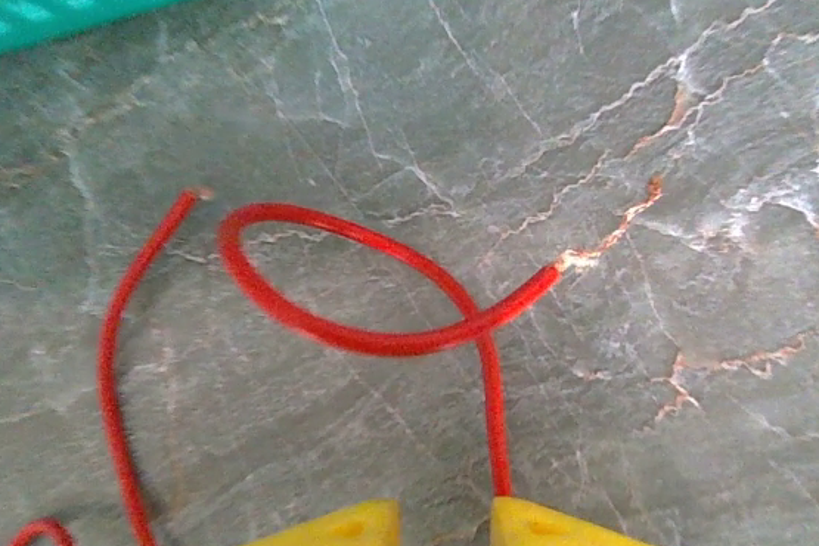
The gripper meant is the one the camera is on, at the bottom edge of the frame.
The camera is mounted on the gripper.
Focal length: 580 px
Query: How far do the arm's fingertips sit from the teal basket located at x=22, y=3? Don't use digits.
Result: one hundred thirty-one millimetres
